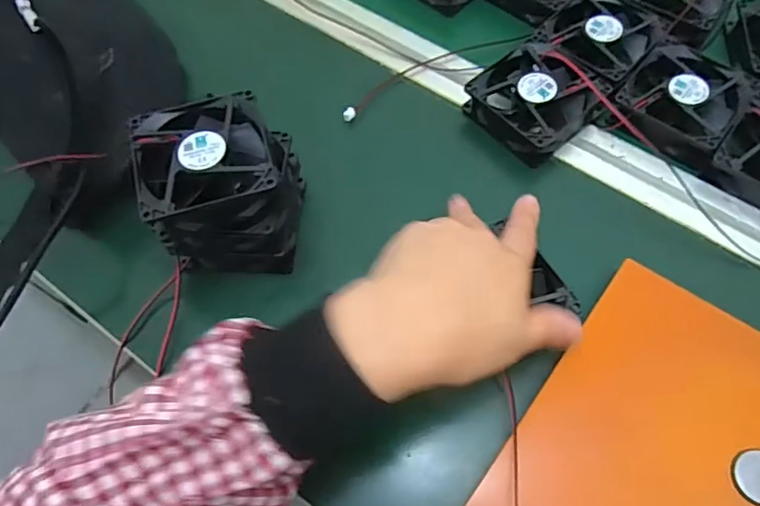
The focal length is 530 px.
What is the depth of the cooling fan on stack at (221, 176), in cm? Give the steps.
Opposite edges: (136, 196), (284, 151)
Actual span ~ 9.6 cm
Span in pixels = sqrt((284 - 136)**2 + (196 - 151)**2) = 155 px
Depth = focal length * actual span / span in pixels = 530 * 9.6 / 155 = 32.8 cm
